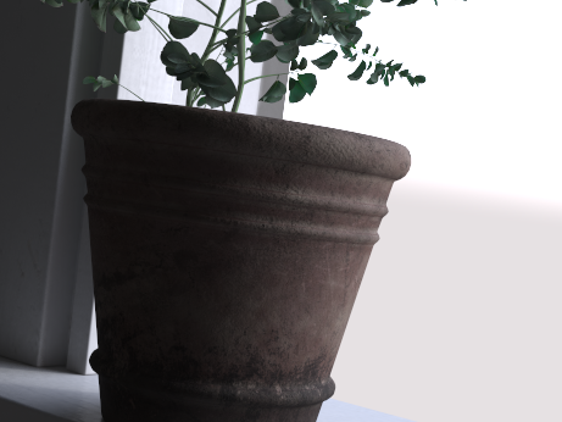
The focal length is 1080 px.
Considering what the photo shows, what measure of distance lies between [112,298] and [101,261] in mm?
41

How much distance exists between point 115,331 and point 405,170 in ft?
1.15

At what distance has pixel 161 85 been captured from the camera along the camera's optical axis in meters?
1.48

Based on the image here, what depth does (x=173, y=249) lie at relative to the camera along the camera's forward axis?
1.07m

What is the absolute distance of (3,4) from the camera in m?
1.53

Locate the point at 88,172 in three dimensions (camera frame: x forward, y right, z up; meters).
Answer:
(1.14, -0.20, 0.04)

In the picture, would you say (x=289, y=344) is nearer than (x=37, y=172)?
Yes

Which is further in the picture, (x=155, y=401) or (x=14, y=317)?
(x=14, y=317)

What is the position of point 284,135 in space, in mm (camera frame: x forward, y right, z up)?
(1032, 4, 70)

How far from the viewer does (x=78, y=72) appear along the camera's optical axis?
1448mm

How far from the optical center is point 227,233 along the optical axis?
1.06 meters

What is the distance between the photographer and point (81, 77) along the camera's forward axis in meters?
1.45

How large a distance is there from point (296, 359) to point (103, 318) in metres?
0.21

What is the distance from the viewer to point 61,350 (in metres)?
1.47

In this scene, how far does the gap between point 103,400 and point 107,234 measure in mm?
189

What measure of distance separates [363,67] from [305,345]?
1.14ft

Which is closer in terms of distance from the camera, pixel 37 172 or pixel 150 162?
pixel 150 162

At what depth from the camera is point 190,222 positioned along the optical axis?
3.47 feet

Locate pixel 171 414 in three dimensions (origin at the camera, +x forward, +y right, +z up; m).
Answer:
(1.10, -0.11, -0.21)

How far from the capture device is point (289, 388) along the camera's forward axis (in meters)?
1.12

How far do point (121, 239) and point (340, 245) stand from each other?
0.22 metres
